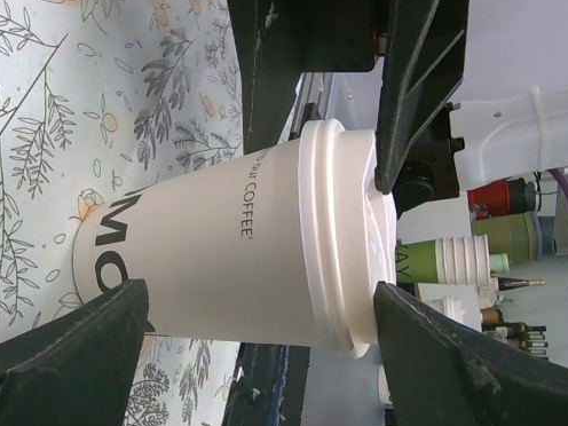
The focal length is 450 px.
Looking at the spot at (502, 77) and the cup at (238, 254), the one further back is the spot at (502, 77).
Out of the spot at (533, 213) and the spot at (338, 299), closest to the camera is the spot at (338, 299).
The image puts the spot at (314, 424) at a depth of forty-two centimetres.
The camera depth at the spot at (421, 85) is twenty-one centimetres.
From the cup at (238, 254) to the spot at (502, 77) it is sixty-four centimetres.
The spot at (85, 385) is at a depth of nine centimetres.
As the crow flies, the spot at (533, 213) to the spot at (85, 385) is three hundred eight centimetres.
